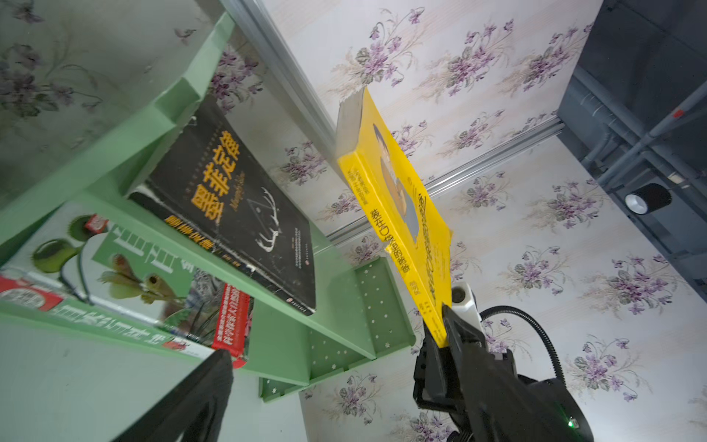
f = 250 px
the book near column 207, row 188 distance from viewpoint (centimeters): 21.2
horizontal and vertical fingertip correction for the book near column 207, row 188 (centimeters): left 12.1, then up 1.4
